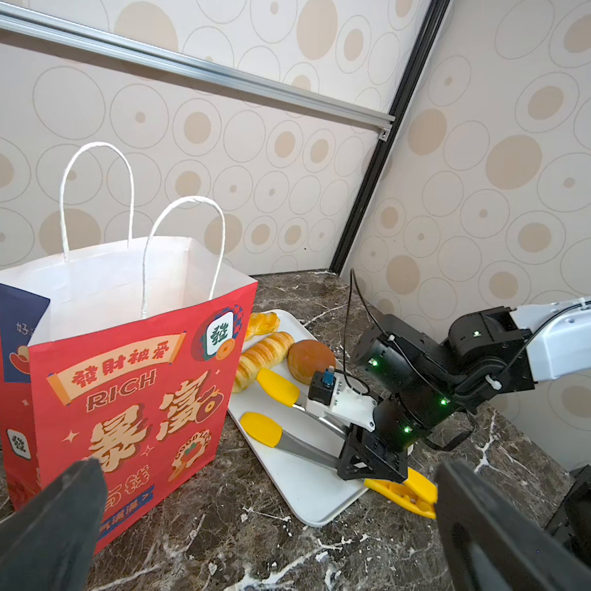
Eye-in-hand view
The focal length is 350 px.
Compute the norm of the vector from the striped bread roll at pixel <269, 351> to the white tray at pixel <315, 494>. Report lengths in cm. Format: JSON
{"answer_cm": 23.8}
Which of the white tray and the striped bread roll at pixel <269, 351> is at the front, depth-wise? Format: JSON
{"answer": "white tray"}
